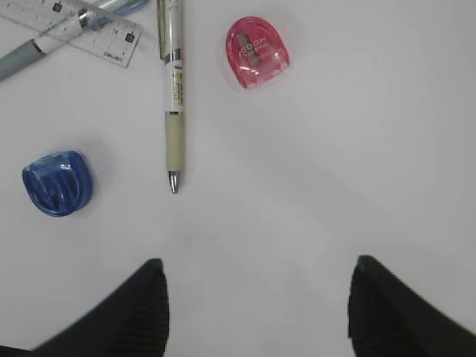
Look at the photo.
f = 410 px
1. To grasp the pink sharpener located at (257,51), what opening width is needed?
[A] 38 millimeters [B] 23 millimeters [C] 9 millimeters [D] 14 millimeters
A
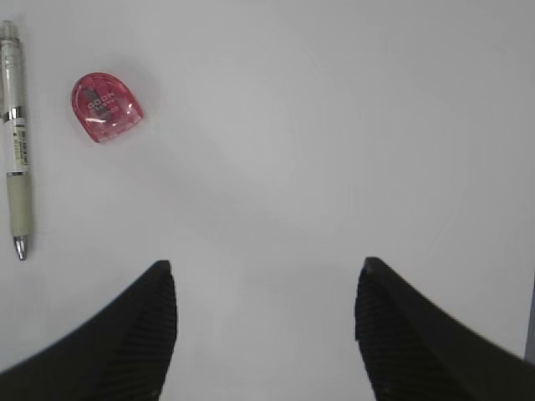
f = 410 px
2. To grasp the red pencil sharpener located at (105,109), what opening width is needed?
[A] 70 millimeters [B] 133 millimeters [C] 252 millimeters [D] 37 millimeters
D
